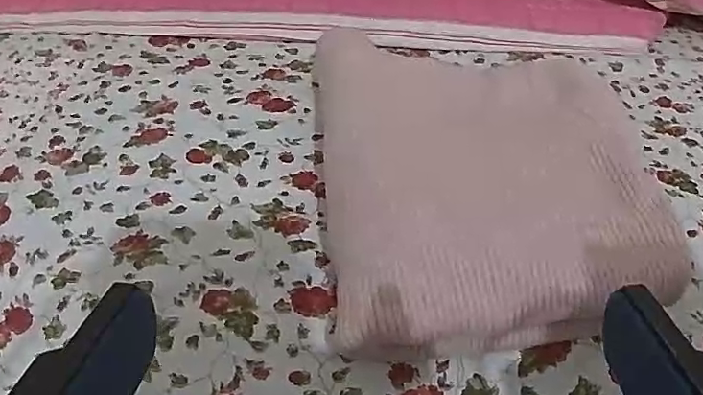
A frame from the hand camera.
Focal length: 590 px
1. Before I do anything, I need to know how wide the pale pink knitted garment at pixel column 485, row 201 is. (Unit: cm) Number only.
19.6
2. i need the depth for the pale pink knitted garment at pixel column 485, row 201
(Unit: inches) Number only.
12.6
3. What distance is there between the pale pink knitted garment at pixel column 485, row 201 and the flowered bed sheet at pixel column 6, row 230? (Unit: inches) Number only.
12.1
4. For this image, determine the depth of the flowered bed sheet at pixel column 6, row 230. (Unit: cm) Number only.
33.1
